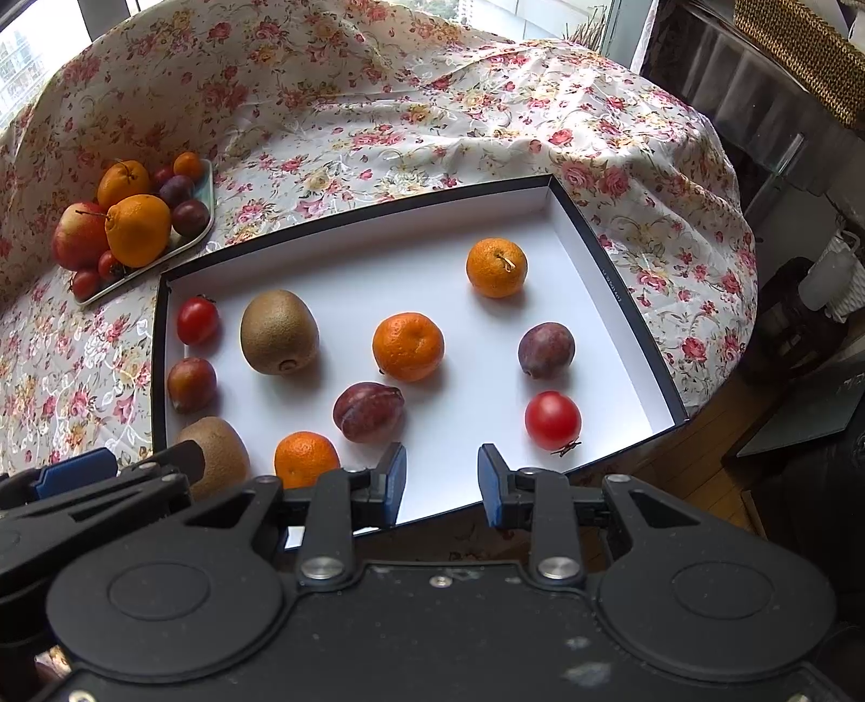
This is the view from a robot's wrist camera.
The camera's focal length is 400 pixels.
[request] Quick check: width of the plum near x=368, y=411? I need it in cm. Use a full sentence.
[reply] From the image, the width of the plum near x=368, y=411 is estimated at 4.0 cm.
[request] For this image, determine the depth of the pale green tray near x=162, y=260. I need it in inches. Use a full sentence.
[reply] Relative to the camera, the pale green tray near x=162, y=260 sits at a depth of 11.5 in.
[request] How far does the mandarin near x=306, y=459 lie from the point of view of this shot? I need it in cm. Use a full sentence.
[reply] In this image, the depth of the mandarin near x=306, y=459 is roughly 20.1 cm.
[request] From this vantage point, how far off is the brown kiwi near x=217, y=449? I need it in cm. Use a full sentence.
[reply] The brown kiwi near x=217, y=449 appears at a camera distance of 19.7 cm.
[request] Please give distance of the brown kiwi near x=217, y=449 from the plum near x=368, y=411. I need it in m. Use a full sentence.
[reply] The estimated distance from the plum near x=368, y=411 to the brown kiwi near x=217, y=449 is 0.092 m.
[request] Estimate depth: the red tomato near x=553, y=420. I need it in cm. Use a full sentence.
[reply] From the viewpoint of this photo, the red tomato near x=553, y=420 is 22.0 cm away.
